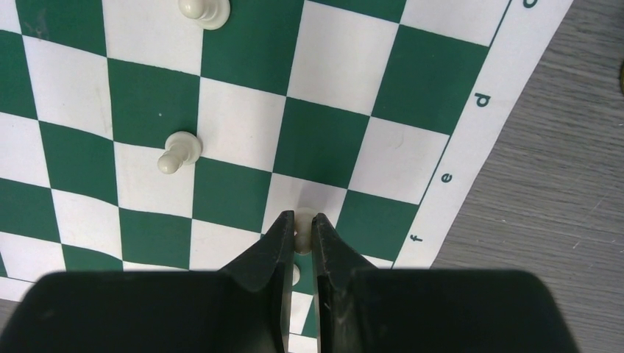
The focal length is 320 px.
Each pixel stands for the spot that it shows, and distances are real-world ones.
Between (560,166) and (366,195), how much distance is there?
89mm

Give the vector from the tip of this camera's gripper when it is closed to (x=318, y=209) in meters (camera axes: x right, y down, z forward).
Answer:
(0.009, -0.004, 0.011)

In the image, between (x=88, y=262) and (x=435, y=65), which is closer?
(x=435, y=65)

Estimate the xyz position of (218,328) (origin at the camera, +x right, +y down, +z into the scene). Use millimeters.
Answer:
(-10, 17, 37)

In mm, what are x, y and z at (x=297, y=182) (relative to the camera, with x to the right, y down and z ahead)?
(-5, 1, 154)

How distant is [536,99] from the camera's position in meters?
0.132

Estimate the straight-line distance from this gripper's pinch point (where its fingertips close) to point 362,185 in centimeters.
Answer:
3.3

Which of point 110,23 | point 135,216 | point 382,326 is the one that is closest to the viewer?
point 382,326

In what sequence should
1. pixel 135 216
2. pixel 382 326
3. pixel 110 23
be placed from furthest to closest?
1. pixel 135 216
2. pixel 110 23
3. pixel 382 326

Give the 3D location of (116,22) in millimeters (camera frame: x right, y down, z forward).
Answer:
(-76, -63, 125)

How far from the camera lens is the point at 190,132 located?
14.5 cm

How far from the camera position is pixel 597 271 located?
0.565 ft

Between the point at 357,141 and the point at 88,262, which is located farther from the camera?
the point at 88,262

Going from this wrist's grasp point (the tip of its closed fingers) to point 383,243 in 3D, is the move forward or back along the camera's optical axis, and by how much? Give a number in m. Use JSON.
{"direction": "forward", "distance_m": 0.019}

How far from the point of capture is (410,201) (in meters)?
0.156

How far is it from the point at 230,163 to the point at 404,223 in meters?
0.092

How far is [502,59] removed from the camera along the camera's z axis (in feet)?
0.409

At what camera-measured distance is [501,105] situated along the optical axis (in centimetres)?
13.3

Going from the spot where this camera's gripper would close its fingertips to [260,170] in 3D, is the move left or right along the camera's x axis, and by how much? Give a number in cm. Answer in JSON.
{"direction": "left", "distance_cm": 2.0}

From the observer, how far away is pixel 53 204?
6.57 inches

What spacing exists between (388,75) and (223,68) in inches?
2.67

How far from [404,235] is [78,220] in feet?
0.575

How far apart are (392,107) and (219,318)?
0.119 m

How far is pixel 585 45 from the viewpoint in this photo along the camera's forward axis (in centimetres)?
12.2

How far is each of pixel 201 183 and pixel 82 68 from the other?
0.227ft

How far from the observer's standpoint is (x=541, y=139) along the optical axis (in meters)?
0.140
